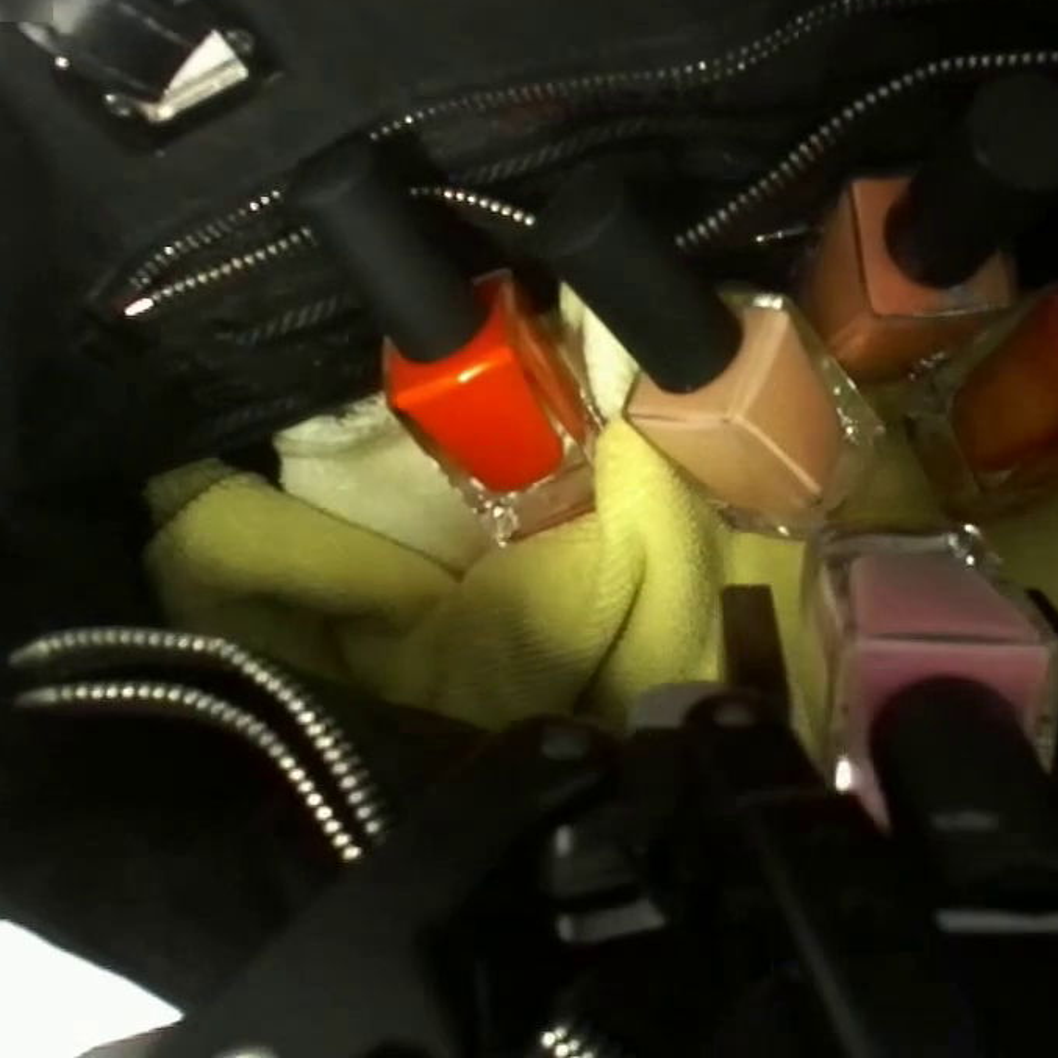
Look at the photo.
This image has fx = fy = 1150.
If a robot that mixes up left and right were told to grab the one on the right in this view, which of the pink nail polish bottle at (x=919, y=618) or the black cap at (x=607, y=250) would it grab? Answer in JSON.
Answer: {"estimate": "the black cap"}
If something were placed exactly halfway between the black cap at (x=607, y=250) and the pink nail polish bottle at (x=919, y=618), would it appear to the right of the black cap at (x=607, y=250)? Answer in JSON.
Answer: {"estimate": "yes"}
